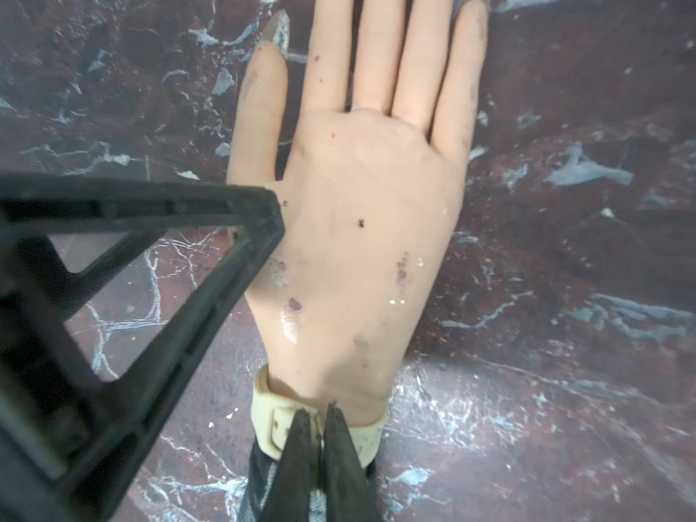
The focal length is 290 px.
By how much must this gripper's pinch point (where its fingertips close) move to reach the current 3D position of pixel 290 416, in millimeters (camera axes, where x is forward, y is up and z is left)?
(3, 0, 10)

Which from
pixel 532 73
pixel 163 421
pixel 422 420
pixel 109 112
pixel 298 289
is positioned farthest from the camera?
pixel 109 112

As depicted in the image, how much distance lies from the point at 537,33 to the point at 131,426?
0.572 ft

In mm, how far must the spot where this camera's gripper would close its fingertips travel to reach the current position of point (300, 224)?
62

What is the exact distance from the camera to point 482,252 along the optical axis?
0.429 feet

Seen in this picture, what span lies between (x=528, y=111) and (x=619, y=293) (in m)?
0.073

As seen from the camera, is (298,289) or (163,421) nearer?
(163,421)

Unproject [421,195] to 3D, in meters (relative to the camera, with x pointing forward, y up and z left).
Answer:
(0.105, 0.021, -0.025)

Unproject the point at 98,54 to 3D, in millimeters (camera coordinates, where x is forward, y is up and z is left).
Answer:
(161, 118, 153)

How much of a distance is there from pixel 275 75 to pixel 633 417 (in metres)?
0.183

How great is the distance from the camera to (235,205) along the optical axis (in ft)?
0.258

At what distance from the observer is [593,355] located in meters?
0.127

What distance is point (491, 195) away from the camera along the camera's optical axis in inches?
5.04

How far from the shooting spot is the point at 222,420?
0.167m

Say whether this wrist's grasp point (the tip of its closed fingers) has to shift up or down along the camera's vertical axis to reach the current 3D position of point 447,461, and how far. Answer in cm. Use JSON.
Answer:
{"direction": "down", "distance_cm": 3.7}

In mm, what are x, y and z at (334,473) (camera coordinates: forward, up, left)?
(69, -46, 4)

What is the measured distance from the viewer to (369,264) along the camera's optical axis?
0.102 meters

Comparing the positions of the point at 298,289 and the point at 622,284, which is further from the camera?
the point at 622,284

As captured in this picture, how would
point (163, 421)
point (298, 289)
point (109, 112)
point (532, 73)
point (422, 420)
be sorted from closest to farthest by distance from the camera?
point (163, 421) → point (298, 289) → point (532, 73) → point (422, 420) → point (109, 112)

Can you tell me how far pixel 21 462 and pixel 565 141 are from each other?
0.172 meters

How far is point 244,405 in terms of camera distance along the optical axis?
16.3cm

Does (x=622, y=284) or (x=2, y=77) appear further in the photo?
(x=2, y=77)

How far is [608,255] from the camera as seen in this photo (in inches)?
4.82

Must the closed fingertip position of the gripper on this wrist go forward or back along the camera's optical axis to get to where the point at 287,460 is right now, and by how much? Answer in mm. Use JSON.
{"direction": "back", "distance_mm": 24}

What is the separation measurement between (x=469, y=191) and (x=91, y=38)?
0.233m

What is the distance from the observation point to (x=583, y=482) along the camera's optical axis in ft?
0.433

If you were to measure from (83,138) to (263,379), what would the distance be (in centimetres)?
19.0
